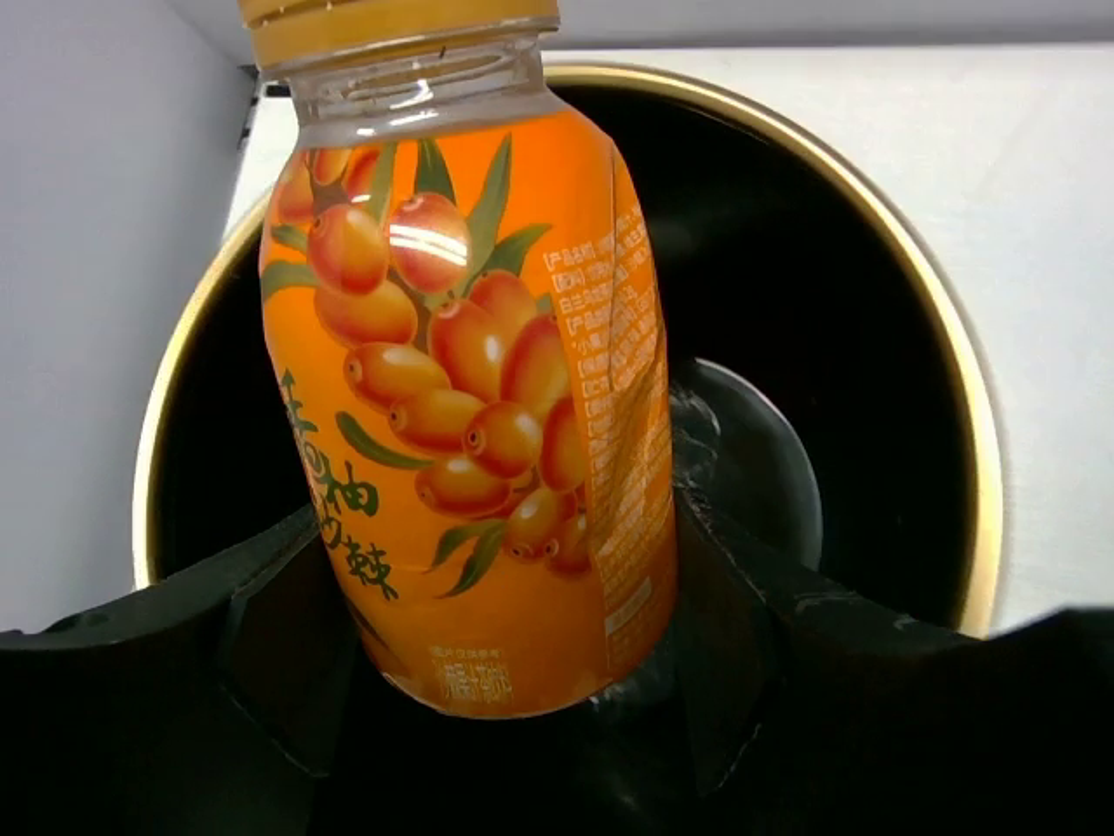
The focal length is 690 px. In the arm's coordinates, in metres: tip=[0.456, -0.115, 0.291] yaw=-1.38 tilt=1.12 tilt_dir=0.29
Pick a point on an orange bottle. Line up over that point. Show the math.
Orange bottle: at (470, 401)
Going straight down, the gripper lands at: (519, 501)
Gap right in the picture: about 0.011 m, ignoring height (the point only appears left of the landing spot because of the viewpoint)
Gap up in the picture: about 0.005 m
Picture right, in the arm's axes = (cos(yaw), sin(yaw)) = (cos(-1.38), sin(-1.38)) = (0.190, -0.982)
Picture up, in the arm's axes = (-sin(yaw), cos(yaw)) = (0.982, 0.190)
Move = gap right * picture right + gap up * picture up = 0.011 * (0.190, -0.982) + 0.005 * (0.982, 0.190) = (0.007, -0.010) m
Goal = tip + move = (0.456, -0.115) + (0.007, -0.010) = (0.463, -0.125) m
Distance to move = sqrt(0.007^2 + (-0.010)^2) = 0.012 m
Lined up before the move (within 0.02 m)? 0.012 < 0.02, so yes
